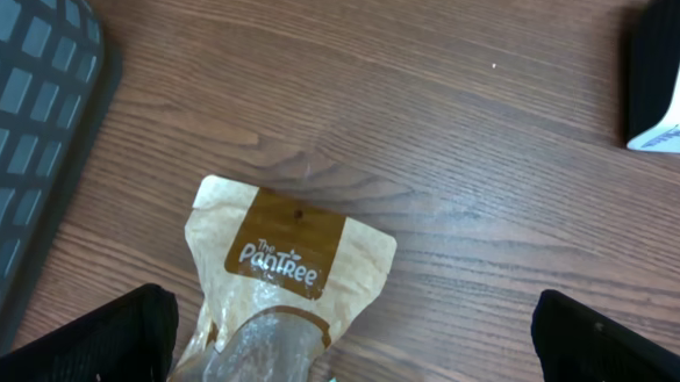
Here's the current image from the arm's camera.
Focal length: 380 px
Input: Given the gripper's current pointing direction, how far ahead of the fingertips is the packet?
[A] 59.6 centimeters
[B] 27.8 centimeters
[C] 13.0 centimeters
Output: C
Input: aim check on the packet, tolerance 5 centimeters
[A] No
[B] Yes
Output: A
